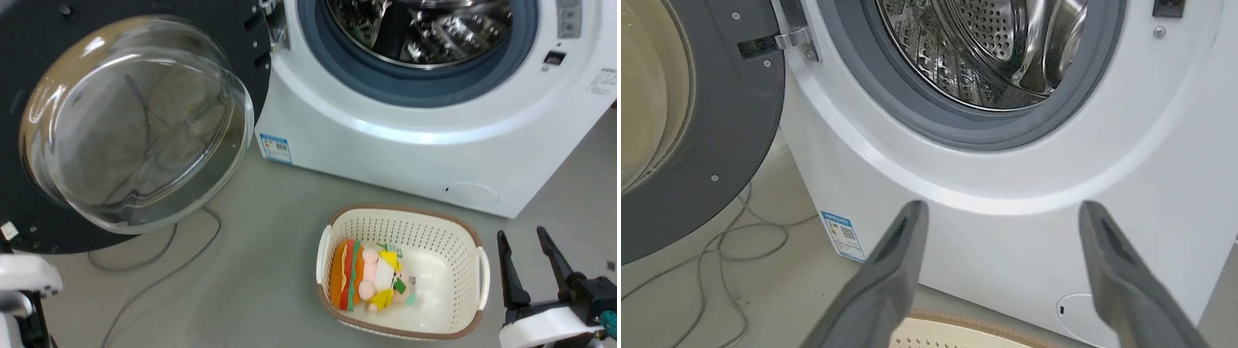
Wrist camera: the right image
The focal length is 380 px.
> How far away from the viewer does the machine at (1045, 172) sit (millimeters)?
~406 mm.
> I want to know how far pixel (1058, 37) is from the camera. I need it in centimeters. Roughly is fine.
~68 cm.
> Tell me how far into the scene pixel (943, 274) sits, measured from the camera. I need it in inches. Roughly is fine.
~24 in.
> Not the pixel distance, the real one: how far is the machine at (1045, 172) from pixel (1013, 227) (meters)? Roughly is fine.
~0.09 m.
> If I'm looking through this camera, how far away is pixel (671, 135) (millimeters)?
~451 mm.
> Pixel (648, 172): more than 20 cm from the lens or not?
Yep.
